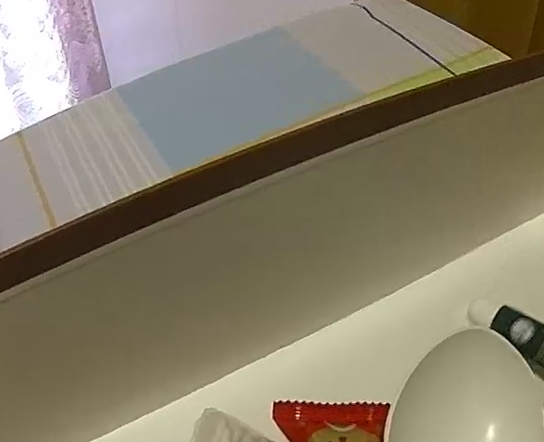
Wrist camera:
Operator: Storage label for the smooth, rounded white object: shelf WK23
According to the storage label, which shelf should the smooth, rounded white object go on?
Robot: Shelf WK23
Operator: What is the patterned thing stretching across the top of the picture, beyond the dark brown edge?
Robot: It looks like a bed or mattress with a patterned cover.
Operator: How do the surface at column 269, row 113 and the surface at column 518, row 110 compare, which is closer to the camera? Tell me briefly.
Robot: The surface at column 518, row 110.
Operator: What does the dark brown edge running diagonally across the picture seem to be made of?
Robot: Wood or wood-look laminate
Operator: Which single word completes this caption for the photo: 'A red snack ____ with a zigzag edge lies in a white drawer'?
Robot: Packet
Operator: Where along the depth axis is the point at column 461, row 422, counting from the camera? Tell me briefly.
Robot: Somewhere near 21.5 centimeters.
